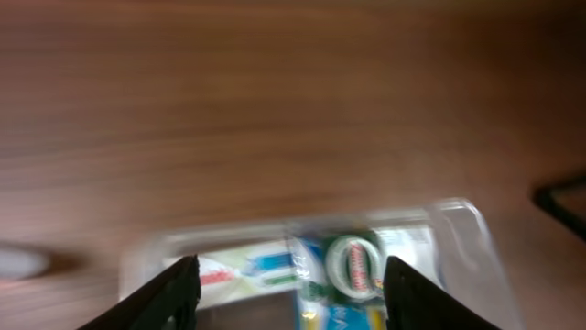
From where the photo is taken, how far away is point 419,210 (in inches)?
15.42

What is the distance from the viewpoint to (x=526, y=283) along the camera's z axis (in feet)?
1.26

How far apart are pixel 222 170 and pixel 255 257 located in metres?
0.11

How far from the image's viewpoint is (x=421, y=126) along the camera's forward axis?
44.9cm

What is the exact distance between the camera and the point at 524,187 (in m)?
0.45

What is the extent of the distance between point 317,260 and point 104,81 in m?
0.34

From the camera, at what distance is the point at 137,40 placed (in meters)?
0.41

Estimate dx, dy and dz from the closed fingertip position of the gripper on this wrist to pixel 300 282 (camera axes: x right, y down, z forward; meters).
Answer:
(0.006, 0.081, 0.197)

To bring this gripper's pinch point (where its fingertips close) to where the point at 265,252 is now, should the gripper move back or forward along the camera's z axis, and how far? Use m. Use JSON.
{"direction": "forward", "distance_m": 0.207}

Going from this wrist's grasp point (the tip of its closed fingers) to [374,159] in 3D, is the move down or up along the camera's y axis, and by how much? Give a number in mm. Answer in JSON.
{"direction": "up", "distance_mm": 41}

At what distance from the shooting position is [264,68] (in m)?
0.43

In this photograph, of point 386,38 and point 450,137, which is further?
point 386,38

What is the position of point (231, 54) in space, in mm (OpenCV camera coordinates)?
(-92, -160, 427)

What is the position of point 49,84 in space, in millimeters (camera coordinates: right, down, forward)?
(-296, -97, 355)

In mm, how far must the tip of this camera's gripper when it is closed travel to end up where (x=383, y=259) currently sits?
236

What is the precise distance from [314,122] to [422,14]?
34.2 centimetres

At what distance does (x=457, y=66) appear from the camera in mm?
519

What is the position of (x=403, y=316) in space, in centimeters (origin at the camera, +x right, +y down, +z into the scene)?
(3.0, 4.2, 8.1)

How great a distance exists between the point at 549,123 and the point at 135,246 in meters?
0.66

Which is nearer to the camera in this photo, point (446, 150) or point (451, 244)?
point (451, 244)

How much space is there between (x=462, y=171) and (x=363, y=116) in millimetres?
166

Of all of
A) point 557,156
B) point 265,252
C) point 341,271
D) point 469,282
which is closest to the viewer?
point 341,271

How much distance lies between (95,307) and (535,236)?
0.55 meters

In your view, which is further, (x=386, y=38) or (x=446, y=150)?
(x=386, y=38)

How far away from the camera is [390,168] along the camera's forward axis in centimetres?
40.8

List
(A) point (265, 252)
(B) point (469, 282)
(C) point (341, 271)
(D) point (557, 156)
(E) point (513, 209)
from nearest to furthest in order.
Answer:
(C) point (341, 271), (A) point (265, 252), (B) point (469, 282), (E) point (513, 209), (D) point (557, 156)

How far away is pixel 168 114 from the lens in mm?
372
